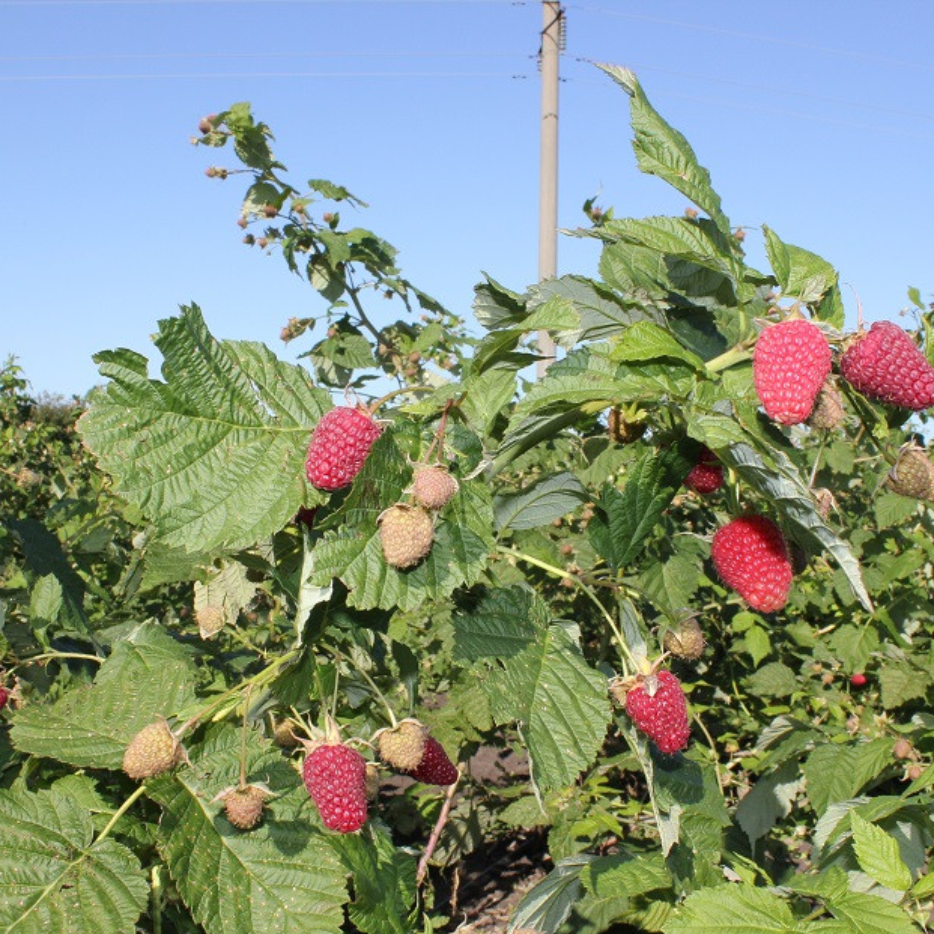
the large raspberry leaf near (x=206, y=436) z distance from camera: 15.1 inches
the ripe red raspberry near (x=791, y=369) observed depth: 13.2 inches
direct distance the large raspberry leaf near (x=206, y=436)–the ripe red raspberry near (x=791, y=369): 6.4 inches
